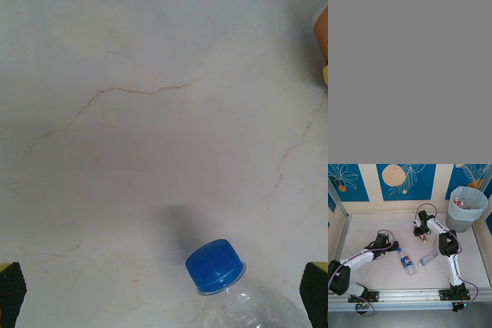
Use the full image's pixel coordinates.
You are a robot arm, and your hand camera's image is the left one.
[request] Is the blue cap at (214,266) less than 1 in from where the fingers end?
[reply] no
